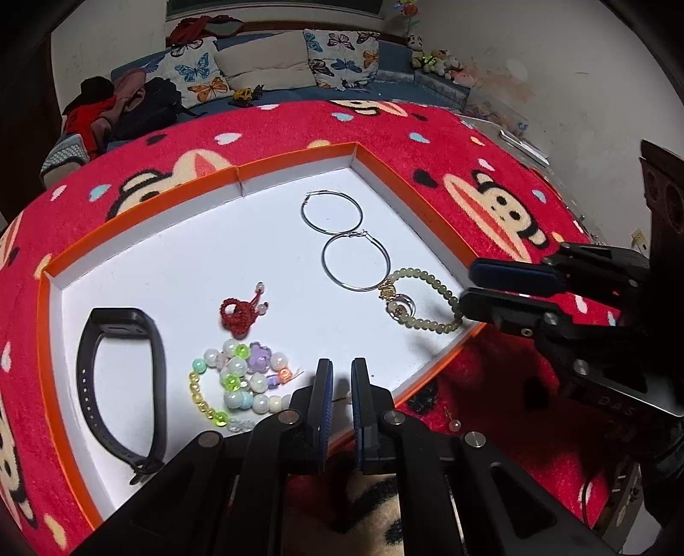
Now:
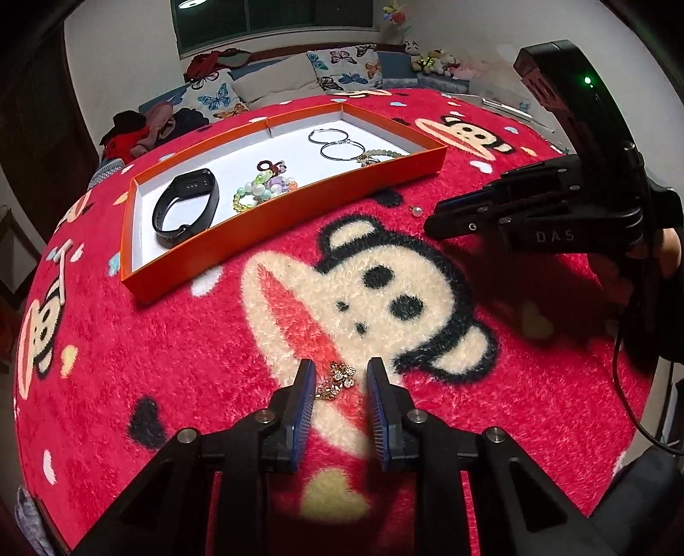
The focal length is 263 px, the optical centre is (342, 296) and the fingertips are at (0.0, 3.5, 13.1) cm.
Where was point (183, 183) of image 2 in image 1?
[104, 325]
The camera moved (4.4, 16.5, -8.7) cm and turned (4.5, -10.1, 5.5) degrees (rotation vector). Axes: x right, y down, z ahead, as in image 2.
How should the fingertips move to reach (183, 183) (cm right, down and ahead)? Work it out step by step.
Same point in image 1: (104, 325)
Lens distortion: too large to triangulate
Depth by eye ≈ 22.9 cm
Right of the camera ≈ -17.3 cm
Down from the camera ≈ -12.3 cm
From the fingertips = (right, down, depth) - fingertips = (-17.3, -12.3, 22.9) - (0.0, 3.5, 13.1) = (-17.3, -15.8, 9.8) cm
Between the fingers? no
